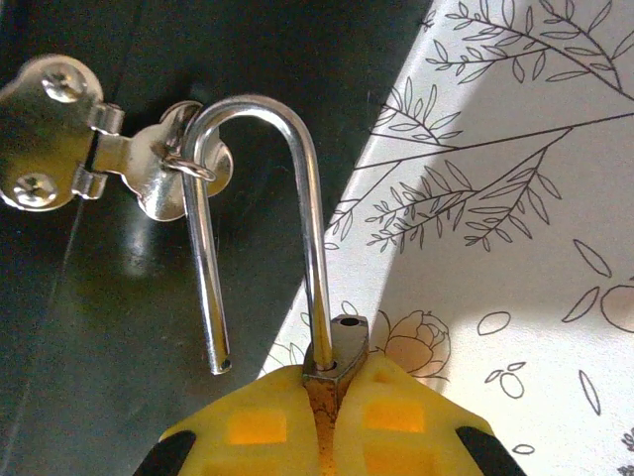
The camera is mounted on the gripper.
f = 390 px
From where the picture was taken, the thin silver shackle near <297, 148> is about 7.3 cm away.
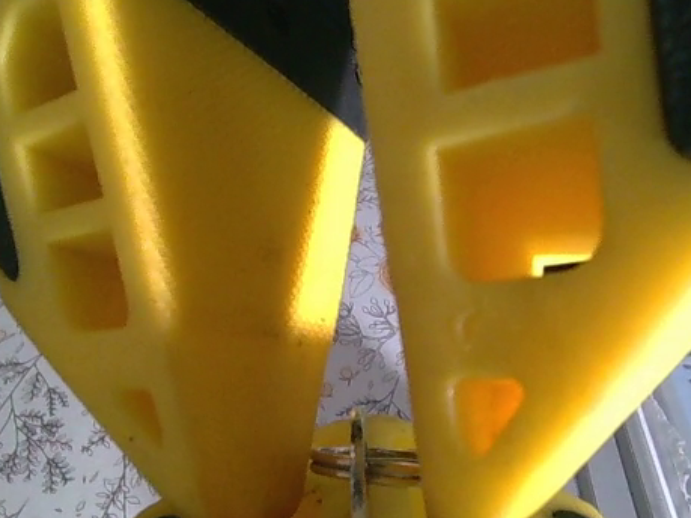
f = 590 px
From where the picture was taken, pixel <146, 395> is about 6.0 cm away.
